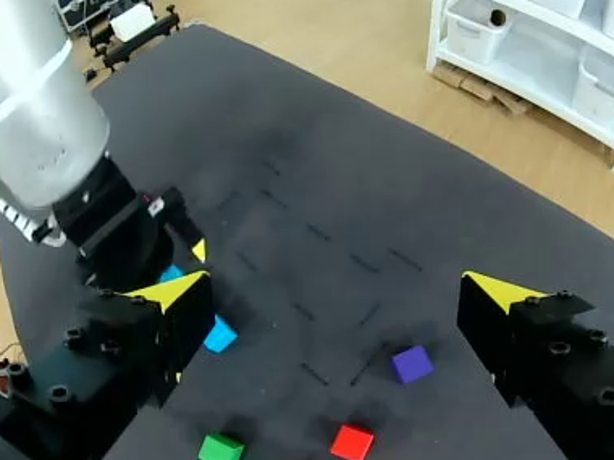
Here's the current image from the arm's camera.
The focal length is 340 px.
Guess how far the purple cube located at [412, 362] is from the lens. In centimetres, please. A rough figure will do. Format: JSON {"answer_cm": 29}
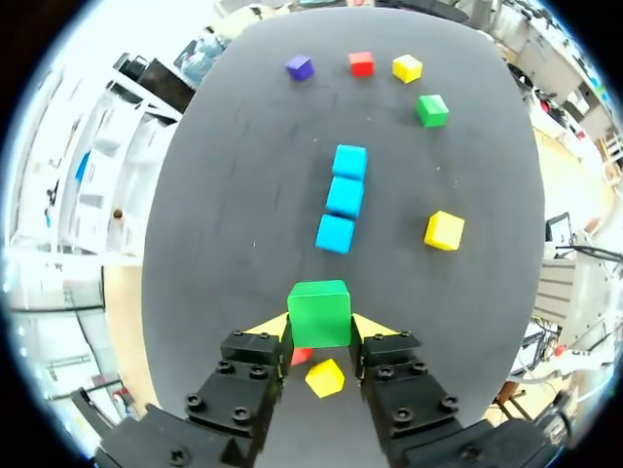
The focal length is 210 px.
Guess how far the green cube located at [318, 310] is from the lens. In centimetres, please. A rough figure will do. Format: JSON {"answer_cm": 10}
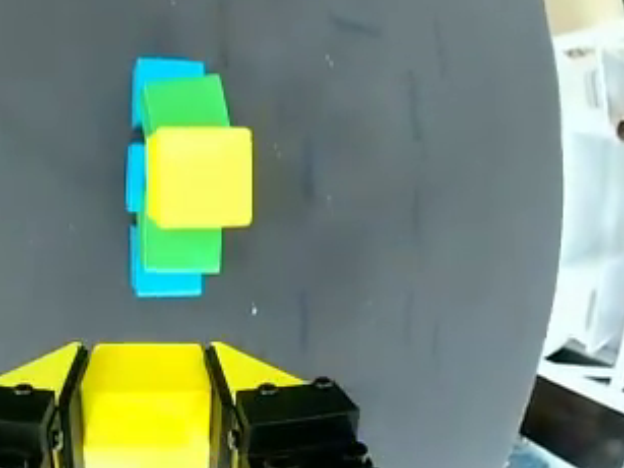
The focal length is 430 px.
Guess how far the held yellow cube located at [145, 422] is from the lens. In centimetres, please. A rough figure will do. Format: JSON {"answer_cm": 8}
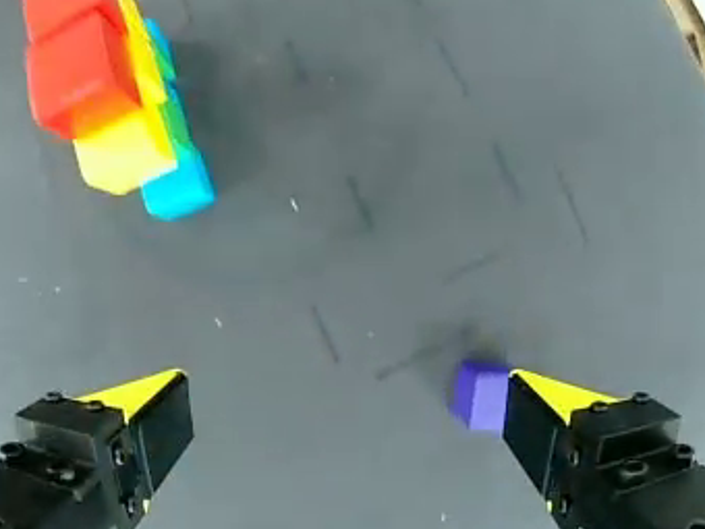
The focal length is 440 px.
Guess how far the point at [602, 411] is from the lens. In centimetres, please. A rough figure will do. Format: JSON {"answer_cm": 8}
